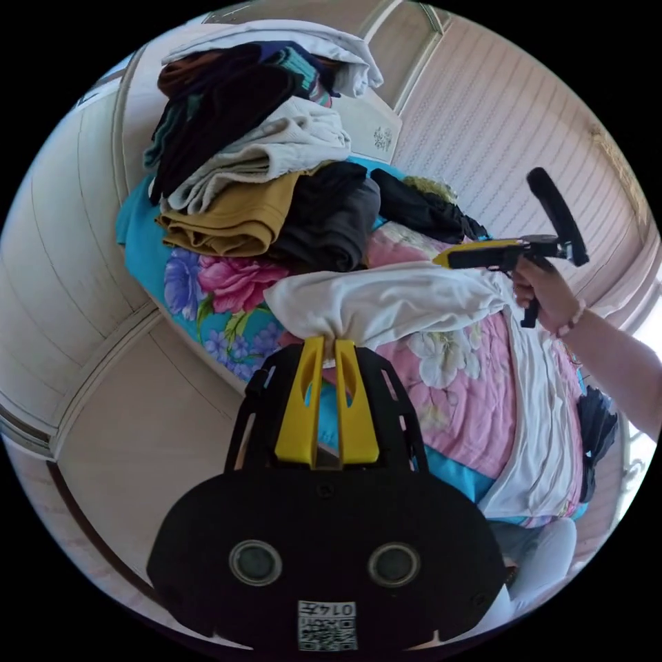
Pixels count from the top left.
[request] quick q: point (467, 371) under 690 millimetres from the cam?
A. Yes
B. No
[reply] A
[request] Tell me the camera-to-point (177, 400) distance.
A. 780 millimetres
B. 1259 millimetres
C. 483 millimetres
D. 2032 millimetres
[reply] A
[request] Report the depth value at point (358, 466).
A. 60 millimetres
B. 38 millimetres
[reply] A
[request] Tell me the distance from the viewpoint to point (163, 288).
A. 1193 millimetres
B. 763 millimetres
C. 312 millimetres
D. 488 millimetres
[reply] C
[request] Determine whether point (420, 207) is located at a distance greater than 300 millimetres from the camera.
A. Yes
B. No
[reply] A
